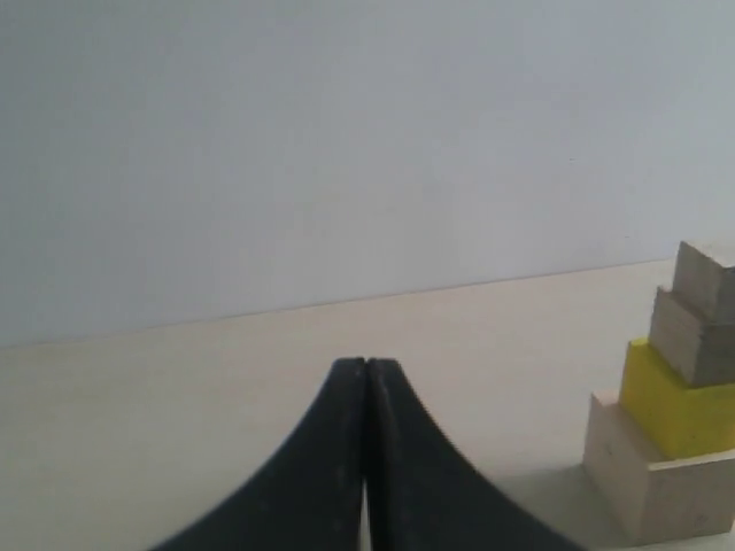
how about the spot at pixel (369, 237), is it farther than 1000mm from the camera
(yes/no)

no

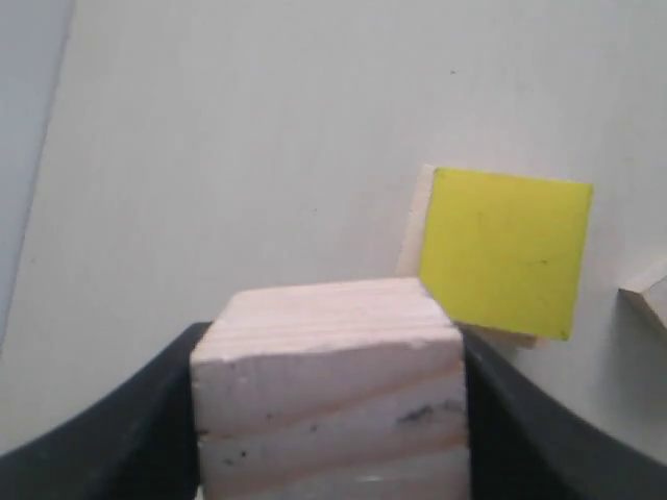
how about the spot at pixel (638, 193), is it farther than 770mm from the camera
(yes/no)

no

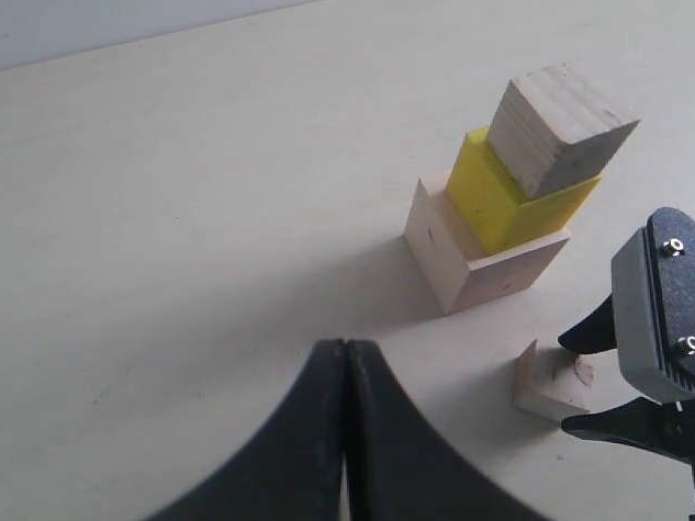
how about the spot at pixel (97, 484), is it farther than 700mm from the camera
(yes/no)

no

